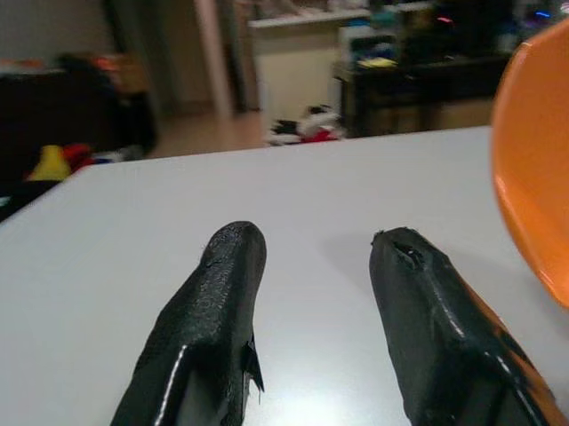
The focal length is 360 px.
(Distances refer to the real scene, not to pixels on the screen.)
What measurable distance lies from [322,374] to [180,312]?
19.4cm

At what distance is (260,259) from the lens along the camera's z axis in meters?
0.094

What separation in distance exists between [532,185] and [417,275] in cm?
17.1

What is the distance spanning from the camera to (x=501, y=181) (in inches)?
7.78

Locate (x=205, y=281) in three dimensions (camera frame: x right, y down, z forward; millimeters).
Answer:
(-16, 13, 69)

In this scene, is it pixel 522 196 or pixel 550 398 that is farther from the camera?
pixel 522 196

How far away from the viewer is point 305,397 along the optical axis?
0.220m

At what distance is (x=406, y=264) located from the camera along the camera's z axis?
76mm

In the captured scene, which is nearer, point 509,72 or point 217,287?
point 217,287

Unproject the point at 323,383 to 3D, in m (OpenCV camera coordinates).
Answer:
(0.023, 0.107, 0.226)

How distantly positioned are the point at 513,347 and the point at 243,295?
0.048m

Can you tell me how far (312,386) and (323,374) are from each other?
1.1 cm

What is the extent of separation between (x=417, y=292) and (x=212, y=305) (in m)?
0.039

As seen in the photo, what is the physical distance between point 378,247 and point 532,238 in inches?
5.34

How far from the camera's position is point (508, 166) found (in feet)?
0.656

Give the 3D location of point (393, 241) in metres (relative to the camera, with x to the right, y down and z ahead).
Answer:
(0.025, 0.006, 0.085)

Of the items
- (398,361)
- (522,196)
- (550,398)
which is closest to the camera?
(550,398)

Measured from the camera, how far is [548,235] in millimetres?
188

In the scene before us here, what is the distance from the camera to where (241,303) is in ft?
0.224

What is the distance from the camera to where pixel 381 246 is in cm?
9.3

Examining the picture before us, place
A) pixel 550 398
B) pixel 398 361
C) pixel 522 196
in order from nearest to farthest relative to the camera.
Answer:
pixel 550 398, pixel 398 361, pixel 522 196

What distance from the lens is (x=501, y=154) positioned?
20.0 cm
